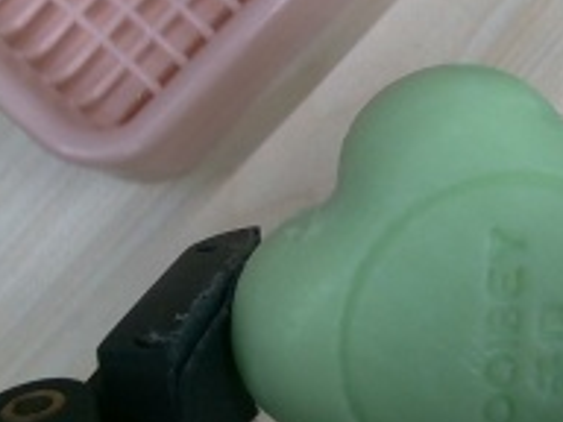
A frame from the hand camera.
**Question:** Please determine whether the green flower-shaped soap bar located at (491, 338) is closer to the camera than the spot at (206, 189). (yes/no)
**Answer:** Yes.

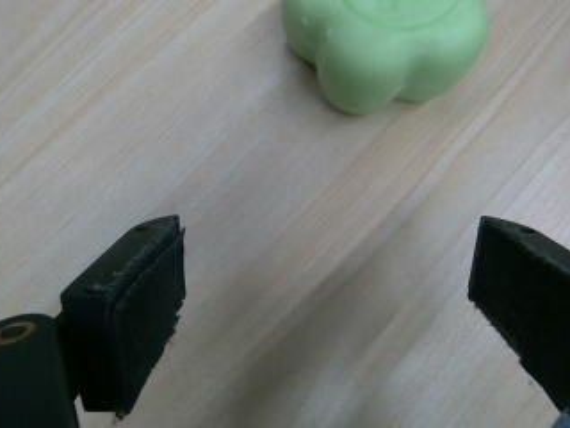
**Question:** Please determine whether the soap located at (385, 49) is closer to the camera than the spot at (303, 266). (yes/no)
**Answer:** Yes.

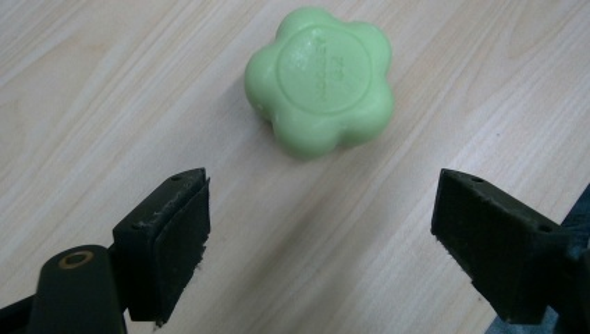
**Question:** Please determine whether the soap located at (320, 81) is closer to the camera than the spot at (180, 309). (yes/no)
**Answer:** Yes.

